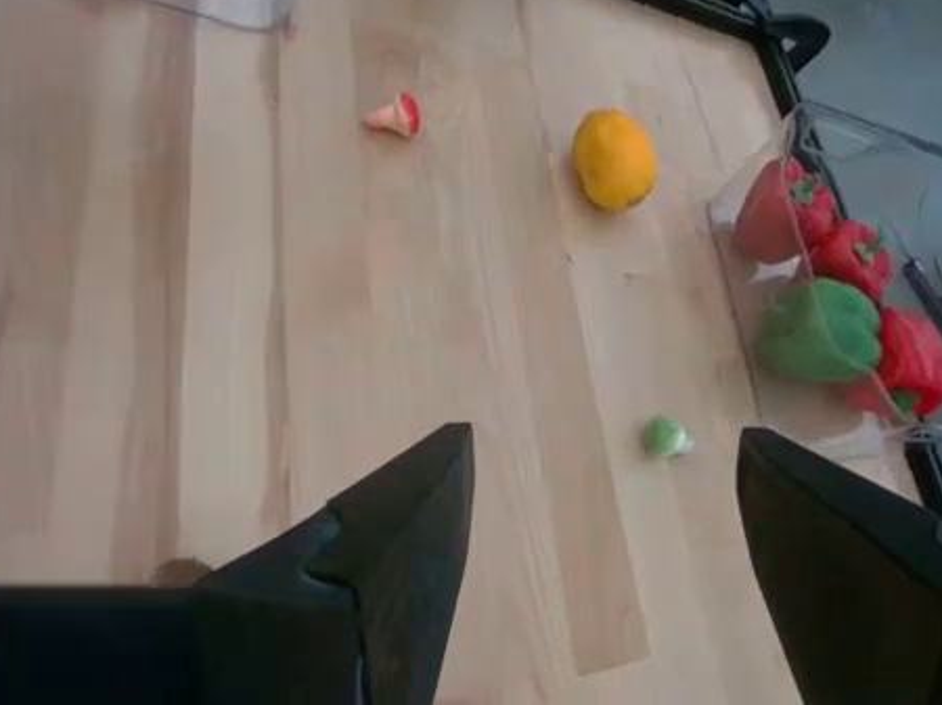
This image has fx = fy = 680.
> Looking at the bumpy yellow toy lemon, how wide is it? Report lengths in centimetres.
about 5.9 centimeters
> How far is the bumpy yellow toy lemon from me, looking through this camera? Report lengths in centimetres.
about 47.8 centimeters
